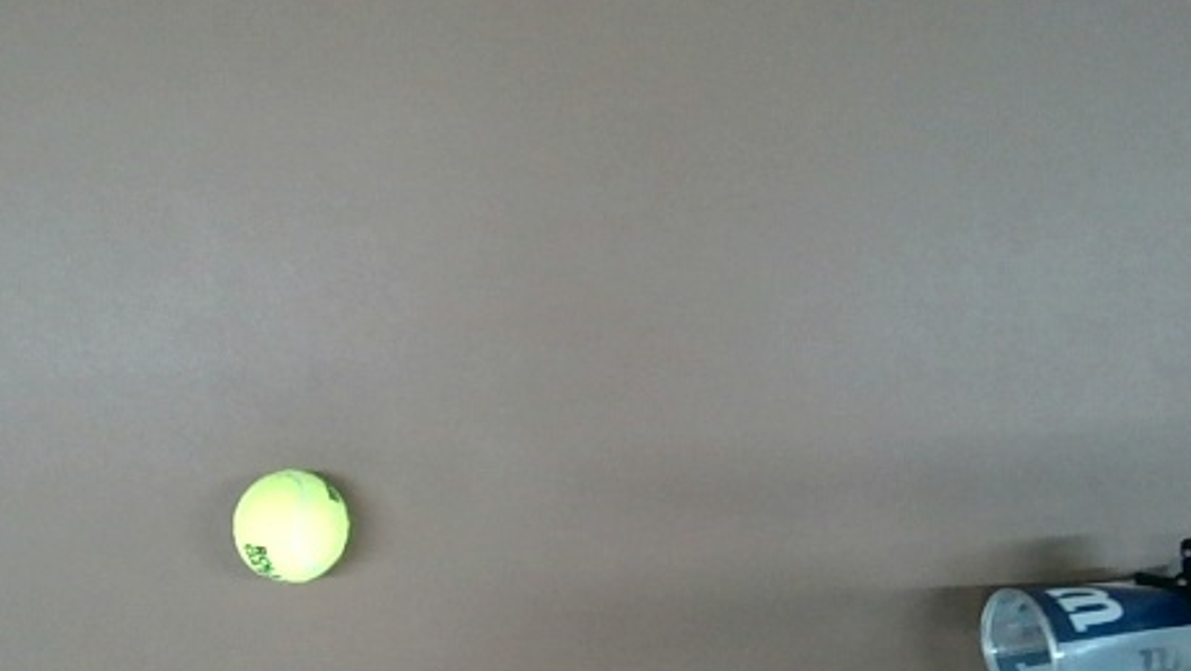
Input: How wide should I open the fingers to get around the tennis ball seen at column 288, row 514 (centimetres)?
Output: ~6.7 centimetres
